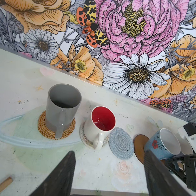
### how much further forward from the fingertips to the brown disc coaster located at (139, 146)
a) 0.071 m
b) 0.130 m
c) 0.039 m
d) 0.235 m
d)

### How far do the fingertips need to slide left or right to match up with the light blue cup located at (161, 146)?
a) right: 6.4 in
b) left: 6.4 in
a)

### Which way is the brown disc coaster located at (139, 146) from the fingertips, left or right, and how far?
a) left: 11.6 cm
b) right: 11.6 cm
b)

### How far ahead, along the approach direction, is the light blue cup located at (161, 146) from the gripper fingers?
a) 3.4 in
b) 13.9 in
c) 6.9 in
c)

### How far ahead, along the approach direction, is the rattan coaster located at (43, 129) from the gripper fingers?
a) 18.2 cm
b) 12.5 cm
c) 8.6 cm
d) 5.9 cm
a)

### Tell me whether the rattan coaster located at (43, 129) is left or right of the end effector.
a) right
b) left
b)

